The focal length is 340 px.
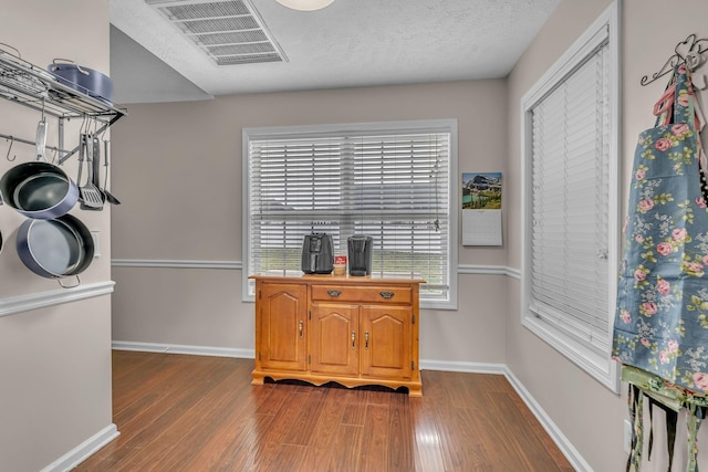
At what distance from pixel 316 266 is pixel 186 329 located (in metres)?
1.63

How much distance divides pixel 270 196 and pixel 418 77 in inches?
68.5

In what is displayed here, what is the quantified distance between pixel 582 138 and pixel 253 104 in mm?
2773

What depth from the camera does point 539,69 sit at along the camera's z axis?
231 cm

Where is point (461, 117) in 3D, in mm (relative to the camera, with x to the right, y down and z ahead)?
(963, -1057, 3041)

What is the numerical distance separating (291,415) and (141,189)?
2.71m

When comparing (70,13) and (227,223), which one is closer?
(70,13)

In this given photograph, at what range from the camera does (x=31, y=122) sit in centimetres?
156

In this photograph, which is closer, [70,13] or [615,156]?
[615,156]

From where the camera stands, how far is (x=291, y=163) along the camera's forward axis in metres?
3.30

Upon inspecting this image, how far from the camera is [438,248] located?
3.12 meters

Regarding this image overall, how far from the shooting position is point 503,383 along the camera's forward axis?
111 inches

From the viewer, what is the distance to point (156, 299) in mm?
3477

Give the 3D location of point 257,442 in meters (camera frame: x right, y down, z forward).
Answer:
(-0.57, 1.21, 1.99)

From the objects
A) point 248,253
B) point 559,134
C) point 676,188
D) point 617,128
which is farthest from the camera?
point 248,253

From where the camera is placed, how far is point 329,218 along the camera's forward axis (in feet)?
10.7

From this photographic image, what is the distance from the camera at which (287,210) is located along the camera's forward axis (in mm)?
3314

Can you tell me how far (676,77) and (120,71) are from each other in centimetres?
366

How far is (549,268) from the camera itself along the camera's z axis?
2.27m

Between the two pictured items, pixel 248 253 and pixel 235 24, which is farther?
pixel 248 253

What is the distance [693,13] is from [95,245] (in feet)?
8.98

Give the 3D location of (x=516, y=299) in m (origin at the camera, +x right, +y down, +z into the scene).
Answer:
(1.31, 0.51, 2.75)

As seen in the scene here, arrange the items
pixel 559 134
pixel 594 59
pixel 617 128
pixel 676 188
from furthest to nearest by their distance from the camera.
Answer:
pixel 559 134, pixel 594 59, pixel 617 128, pixel 676 188
